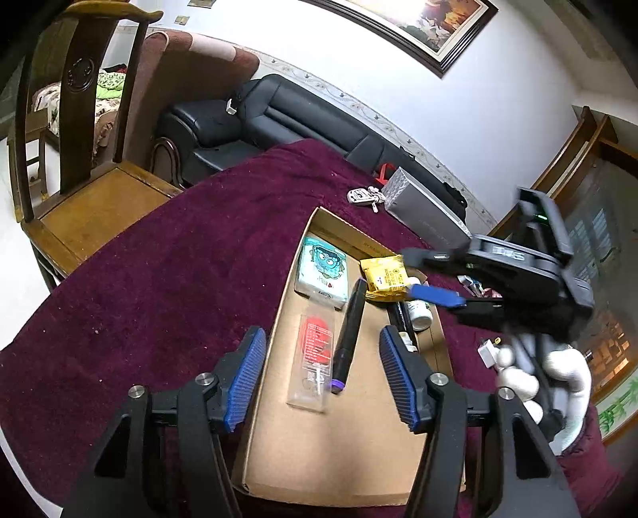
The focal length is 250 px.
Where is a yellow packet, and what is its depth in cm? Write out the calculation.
Position in the image: (385, 277)
Endpoints: (380, 257), (392, 301)
Span in the image = sqrt((392 - 380)^2 + (301 - 257)^2) = 46 px
Physical span: about 5.5 cm
Distance from the camera = focal length * physical span / span in the image = 250 * 5.5 / 46 = 29.9 cm
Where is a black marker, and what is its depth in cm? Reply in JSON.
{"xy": [350, 337], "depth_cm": 21.3}
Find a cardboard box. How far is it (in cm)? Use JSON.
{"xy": [339, 450], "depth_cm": 14.5}
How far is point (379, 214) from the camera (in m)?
0.527
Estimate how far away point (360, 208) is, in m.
0.486
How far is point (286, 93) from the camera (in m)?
1.239
